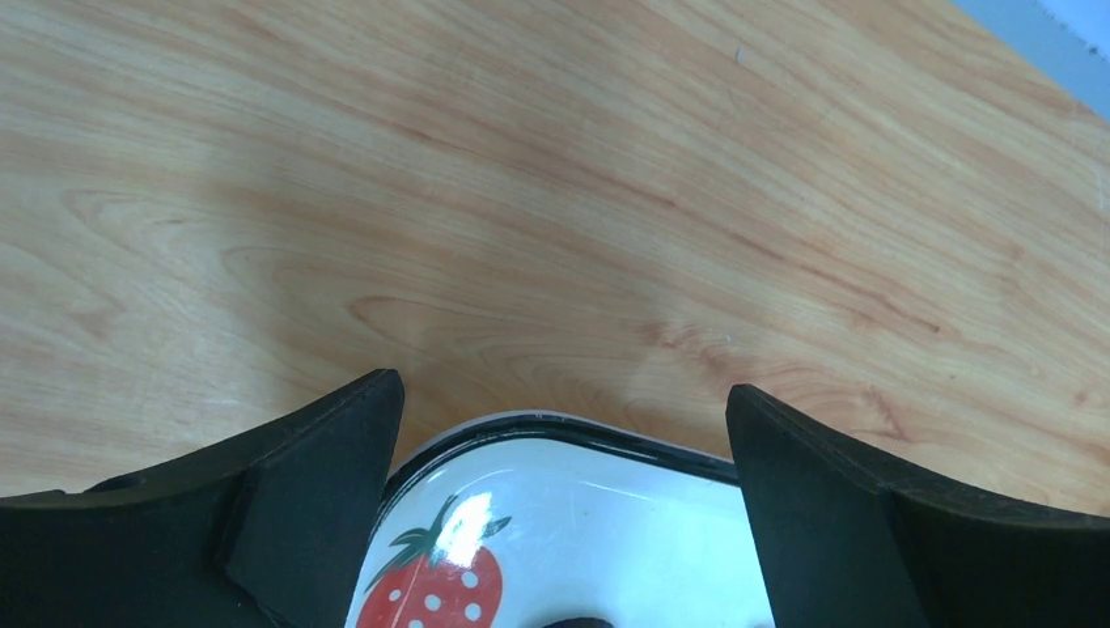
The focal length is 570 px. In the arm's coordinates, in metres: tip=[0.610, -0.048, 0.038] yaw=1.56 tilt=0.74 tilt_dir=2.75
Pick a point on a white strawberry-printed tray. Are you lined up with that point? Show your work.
White strawberry-printed tray: at (541, 530)
Spot straight below the gripper: (544, 372)
Gap right in the picture ≈ 0.000 m
Gap up in the picture ≈ -0.051 m
Picture right, in the arm's axes = (cos(yaw), sin(yaw)) = (cos(1.56), sin(1.56)) = (0.011, 1.000)
Picture up, in the arm's axes = (-sin(yaw), cos(yaw)) = (-1.000, 0.011)
Move = gap right · picture right + gap up · picture up = 0.000 · (0.011, 1.000) + (-0.051) · (-1.000, 0.011) = (0.051, -0.001) m
Target = tip + move = (0.610, -0.048) + (0.051, -0.001) = (0.661, -0.049) m
Distance to move = √(0.051² + (-0.001)²) = 0.051 m
Lined up (within 0.02 m)? 0.051 ≥ 0.02, so no
